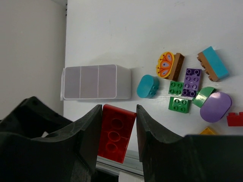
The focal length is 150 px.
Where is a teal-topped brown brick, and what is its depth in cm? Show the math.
Position in the image: (212, 63)
Edge pixels: (203, 50), (221, 78)
Size in the image = √((221 - 203)² + (78 - 50)²) = 33 px
Real size ≈ 6.7 cm
Distance from the camera = focal length · real size / size in the image = 150 · 6.7 / 33 = 30.5 cm
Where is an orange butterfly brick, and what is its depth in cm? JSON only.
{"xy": [169, 65], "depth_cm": 34.4}
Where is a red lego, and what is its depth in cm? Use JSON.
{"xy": [116, 133], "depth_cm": 14.6}
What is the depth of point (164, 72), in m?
0.352
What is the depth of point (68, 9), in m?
0.733
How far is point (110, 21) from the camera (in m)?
0.531
